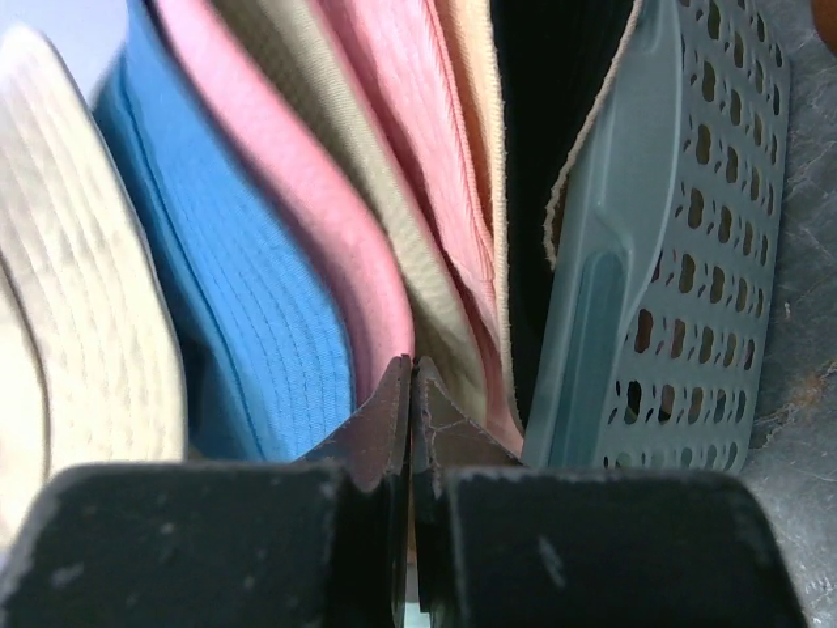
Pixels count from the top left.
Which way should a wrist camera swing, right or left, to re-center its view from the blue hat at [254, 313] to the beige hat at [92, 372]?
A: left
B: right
A
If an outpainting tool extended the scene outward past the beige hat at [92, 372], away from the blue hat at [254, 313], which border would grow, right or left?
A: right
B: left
B
